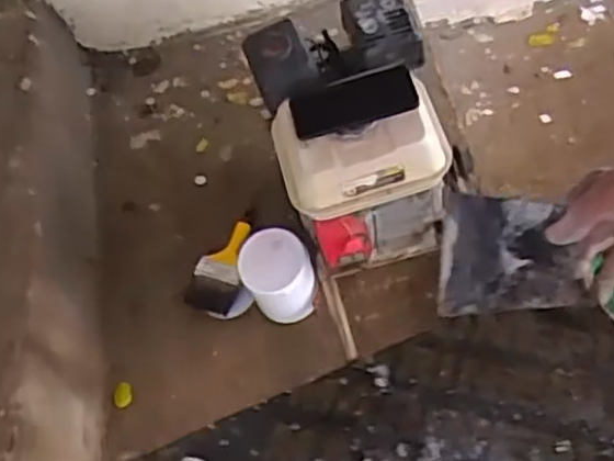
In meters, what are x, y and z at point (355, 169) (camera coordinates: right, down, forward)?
(0.067, -0.084, 1.039)

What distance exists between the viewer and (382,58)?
112.1 centimetres

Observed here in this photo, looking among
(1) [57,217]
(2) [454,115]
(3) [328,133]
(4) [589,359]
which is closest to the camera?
(4) [589,359]

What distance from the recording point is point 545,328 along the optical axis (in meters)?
0.58

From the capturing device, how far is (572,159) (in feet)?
5.52

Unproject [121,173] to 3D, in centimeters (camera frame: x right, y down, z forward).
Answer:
(-38.7, -11.7, 154.5)

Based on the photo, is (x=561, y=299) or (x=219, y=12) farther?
(x=219, y=12)

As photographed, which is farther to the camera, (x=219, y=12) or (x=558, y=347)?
(x=219, y=12)

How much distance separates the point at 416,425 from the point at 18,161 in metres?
1.03

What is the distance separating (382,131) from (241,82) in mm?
698

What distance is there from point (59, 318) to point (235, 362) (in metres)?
0.31

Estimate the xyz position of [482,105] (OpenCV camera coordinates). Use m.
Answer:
(0.404, -0.286, 1.737)

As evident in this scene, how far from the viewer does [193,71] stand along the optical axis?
1.72 m

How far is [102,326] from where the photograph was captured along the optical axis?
1347mm

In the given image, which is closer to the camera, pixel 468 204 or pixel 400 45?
pixel 468 204

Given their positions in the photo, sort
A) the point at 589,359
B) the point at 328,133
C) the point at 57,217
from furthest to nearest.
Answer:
the point at 57,217 → the point at 328,133 → the point at 589,359

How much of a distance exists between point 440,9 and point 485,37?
132 mm

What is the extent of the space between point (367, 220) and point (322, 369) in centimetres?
30.6

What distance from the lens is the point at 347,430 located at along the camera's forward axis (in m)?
0.54

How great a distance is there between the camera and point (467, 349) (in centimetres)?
57.8

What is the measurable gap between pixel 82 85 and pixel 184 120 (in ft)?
0.83

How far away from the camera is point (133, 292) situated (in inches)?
55.48

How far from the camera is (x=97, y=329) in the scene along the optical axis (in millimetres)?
1342
